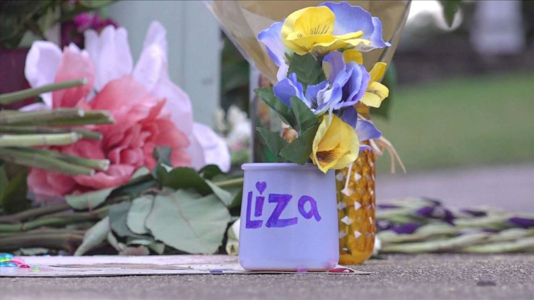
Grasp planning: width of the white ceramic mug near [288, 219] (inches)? Approximately 2.9 inches
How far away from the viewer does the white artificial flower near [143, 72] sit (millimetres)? Approximately 1114 millimetres
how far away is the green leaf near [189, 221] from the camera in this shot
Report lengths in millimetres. Approximately 989 millimetres
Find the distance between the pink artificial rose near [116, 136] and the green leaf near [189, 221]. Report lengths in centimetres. Approximately 13.2 centimetres
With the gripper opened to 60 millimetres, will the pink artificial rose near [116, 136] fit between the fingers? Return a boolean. False
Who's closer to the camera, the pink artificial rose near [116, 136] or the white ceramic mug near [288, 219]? The white ceramic mug
